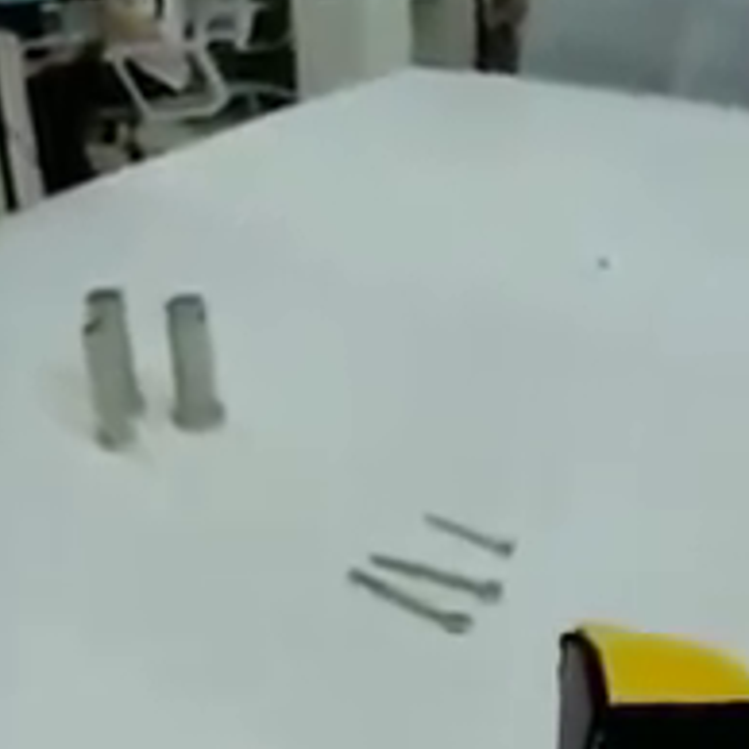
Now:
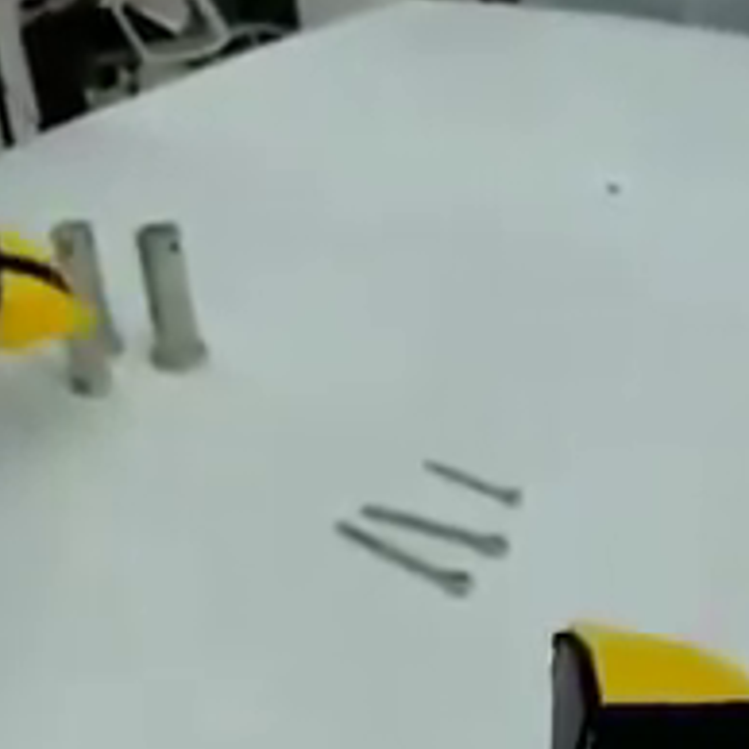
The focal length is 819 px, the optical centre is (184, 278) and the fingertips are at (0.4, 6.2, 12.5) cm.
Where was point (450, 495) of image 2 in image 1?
[449, 546]
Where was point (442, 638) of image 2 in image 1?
[442, 681]
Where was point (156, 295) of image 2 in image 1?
[179, 360]
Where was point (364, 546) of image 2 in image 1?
[371, 589]
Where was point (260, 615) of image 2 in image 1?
[275, 652]
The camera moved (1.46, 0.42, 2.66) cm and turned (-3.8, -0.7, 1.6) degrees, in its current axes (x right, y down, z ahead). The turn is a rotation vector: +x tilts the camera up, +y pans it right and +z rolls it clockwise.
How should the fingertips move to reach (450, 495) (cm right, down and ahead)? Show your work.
Same point in image 1: (449, 546)
Lens distortion: too large to triangulate
Depth by eye ~ 27.1 cm
Right of the camera ~ 9.4 cm
Down from the camera ~ 7.7 cm
Offset = (right, down, depth) - fingertips = (9.4, 7.7, 27.1) - (0.4, 6.2, 12.5) = (9.0, 1.5, 14.6) cm
Between the fingers? no
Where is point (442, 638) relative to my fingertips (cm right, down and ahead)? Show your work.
Same point in image 1: (442, 681)
Lens distortion: too large to triangulate
Depth by eye ~ 21.8 cm
Right of the camera ~ 7.7 cm
Down from the camera ~ 10.7 cm
Offset = (right, down, depth) - fingertips = (7.7, 10.7, 21.8) - (0.4, 6.2, 12.5) = (7.3, 4.5, 9.3) cm
Between the fingers? no
